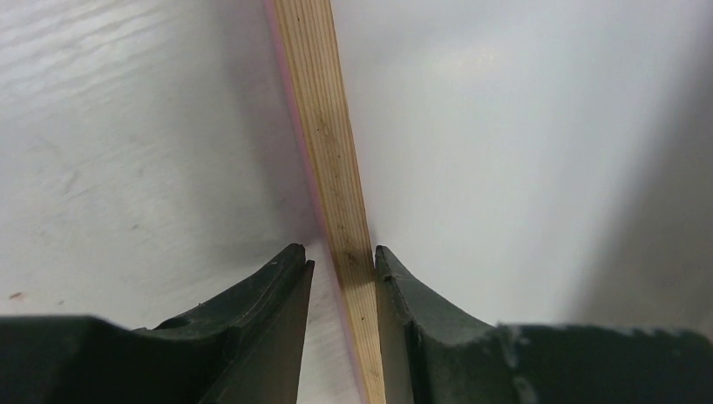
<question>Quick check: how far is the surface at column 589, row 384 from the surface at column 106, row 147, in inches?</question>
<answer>about 5 inches</answer>
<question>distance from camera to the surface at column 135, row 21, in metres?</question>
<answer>about 0.10 metres</answer>
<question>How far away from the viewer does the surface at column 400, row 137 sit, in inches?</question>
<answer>about 6 inches</answer>
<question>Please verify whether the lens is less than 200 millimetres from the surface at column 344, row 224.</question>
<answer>yes</answer>
